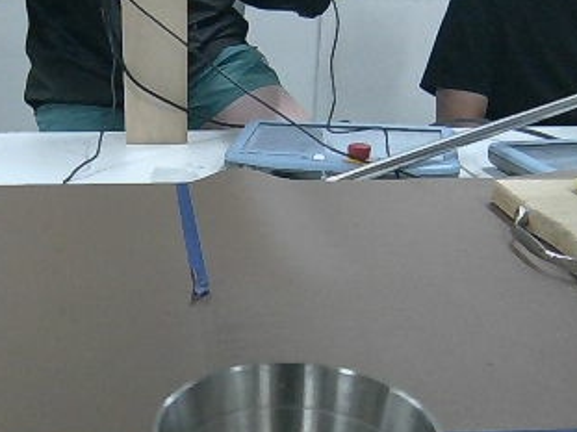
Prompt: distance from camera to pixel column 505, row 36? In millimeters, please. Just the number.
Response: 1712

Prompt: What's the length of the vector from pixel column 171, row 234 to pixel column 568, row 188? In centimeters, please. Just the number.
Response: 30

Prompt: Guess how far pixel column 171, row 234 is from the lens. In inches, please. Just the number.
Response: 23

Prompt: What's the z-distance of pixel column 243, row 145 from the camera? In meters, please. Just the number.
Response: 1.18

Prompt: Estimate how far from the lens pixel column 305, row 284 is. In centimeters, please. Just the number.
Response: 52

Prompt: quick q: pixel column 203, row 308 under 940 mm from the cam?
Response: yes

